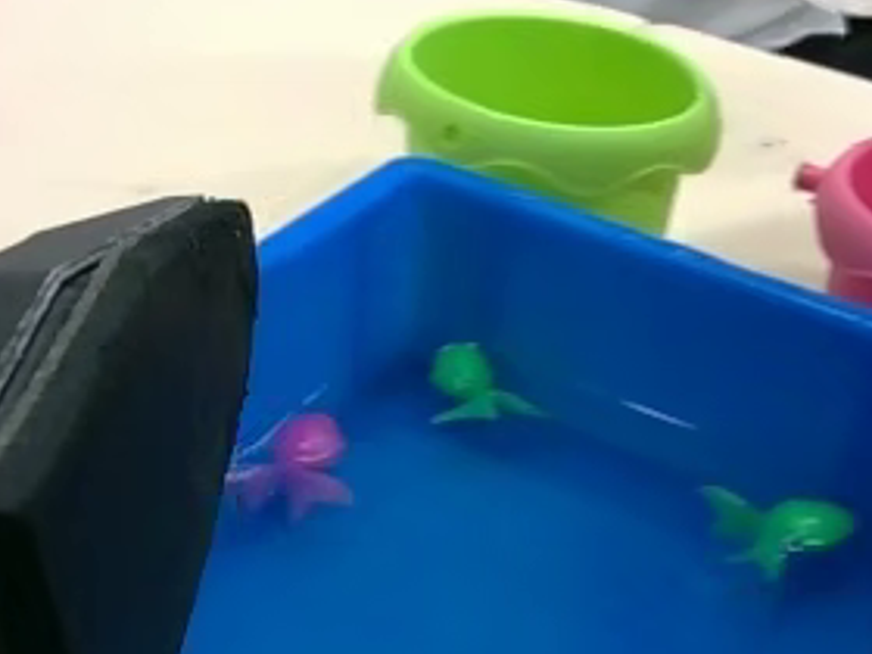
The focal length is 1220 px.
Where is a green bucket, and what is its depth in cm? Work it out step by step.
Position in the image: (512, 70)
Edges: (400, 50), (712, 156)
Span in pixels = √((712 - 400)² + (156 - 50)²) = 330 px
Physical span ≈ 10.9 cm
Distance = focal length · physical span / span in pixels = 1220 · 10.9 / 330 = 40.3 cm
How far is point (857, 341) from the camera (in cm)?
31.3
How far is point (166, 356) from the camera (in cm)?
7.5
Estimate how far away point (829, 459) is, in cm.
32.4
